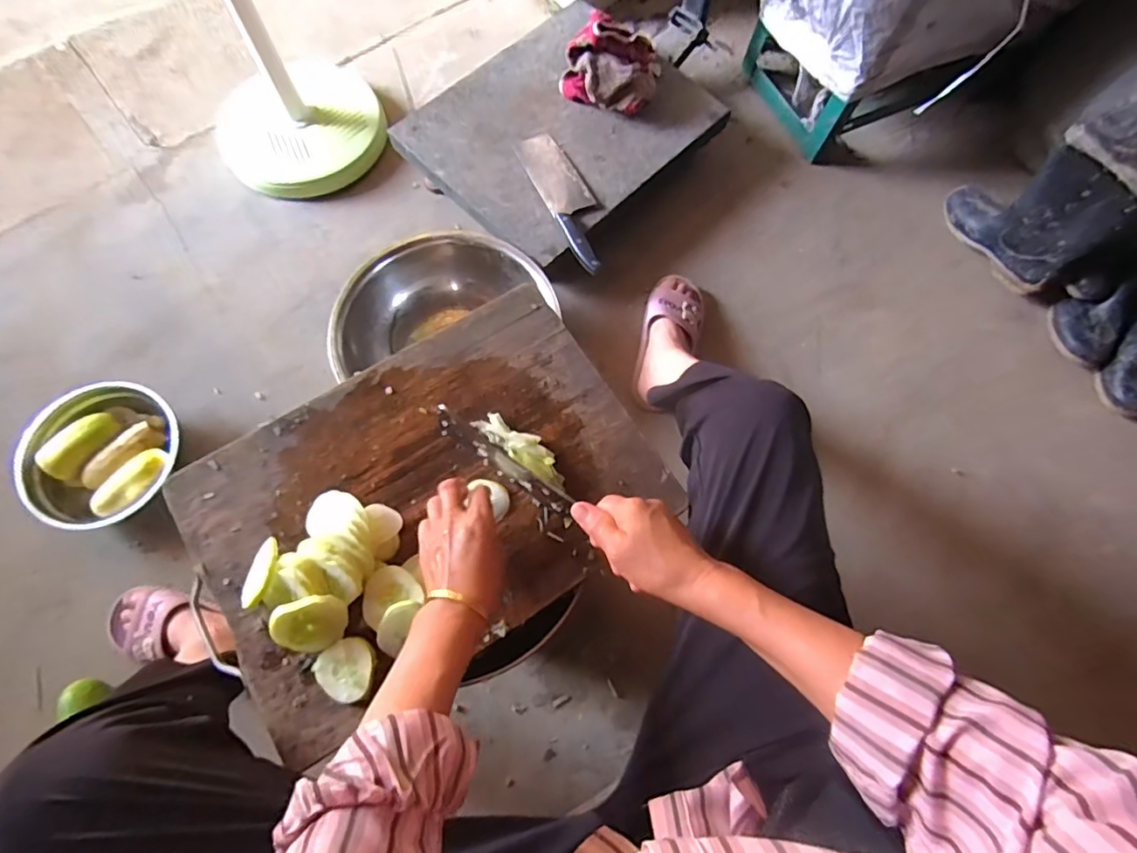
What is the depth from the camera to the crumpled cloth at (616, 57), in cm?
99.7
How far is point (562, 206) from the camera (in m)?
0.950
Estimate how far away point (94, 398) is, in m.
0.832
